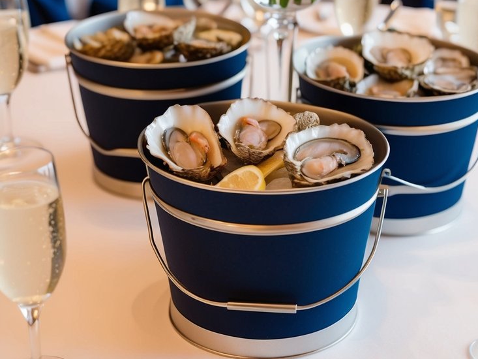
Prompt: How wide must the gripper open to fit around the raw oyster @ (327,154)?
Response: 2.1 inches.

Prompt: Looking at the navy blue oyster bucket @ (265,254), how wide is it?
Response: 8.8 inches.

